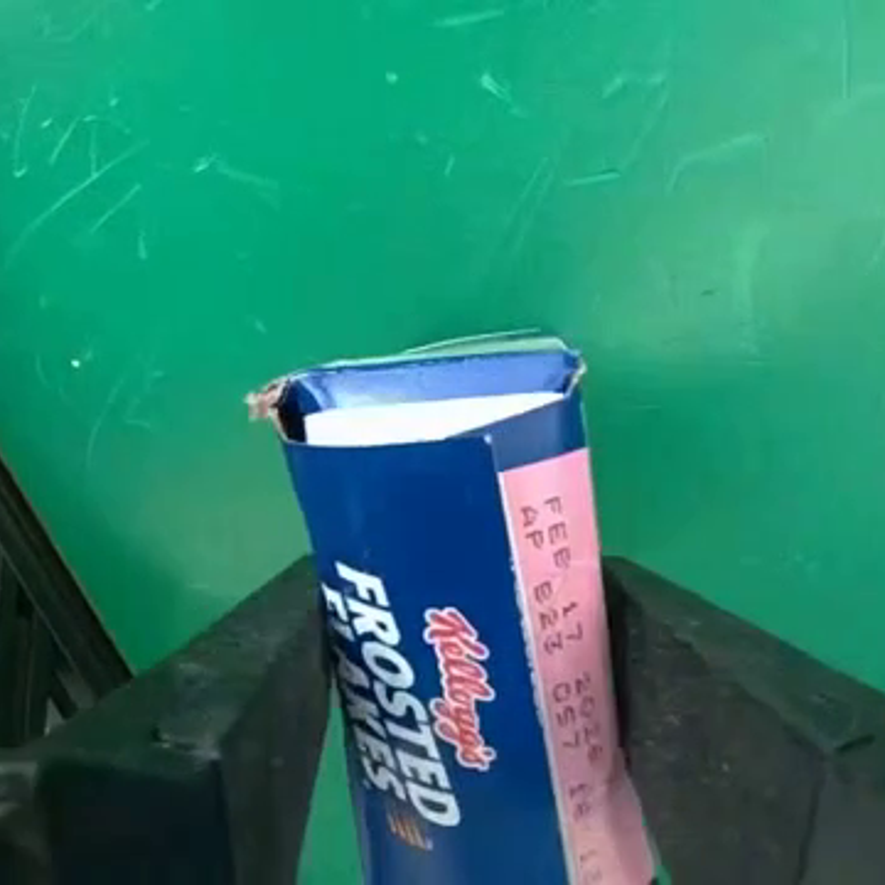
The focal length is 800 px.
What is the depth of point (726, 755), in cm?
7.1
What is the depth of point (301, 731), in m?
0.084
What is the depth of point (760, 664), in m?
0.072
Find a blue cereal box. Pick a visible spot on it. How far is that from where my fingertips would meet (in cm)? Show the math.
Where the fingertips would meet: pixel (467, 590), depth ≈ 11.0 cm
Blue cereal box: pixel (431, 433), depth ≈ 8.3 cm
Forward = object depth - fingertip depth = 8.3 - 11.0 = -2.7 cm
Right of the fingertips ≈ -0.6 cm
Down from the fingertips ≈ -2.1 cm
Straight-line distance = √(forward² + right² + down²) = √((-2.7)² + (-0.6)² + (-2.1)²) = 3.5 cm
